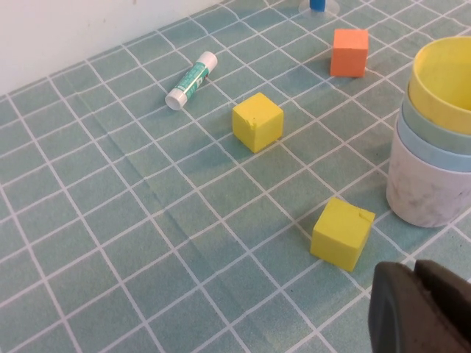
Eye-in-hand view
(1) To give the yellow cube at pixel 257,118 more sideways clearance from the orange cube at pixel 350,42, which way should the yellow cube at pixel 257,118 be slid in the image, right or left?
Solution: Left
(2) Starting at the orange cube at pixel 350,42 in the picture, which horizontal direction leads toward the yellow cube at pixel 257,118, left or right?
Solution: Left
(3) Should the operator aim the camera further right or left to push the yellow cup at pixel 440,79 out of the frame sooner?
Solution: Left
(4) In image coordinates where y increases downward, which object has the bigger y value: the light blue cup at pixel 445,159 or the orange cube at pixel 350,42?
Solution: The light blue cup
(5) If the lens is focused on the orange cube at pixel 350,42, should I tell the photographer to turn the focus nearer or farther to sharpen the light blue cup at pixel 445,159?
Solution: Nearer
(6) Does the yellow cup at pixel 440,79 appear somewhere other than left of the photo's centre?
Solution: Yes
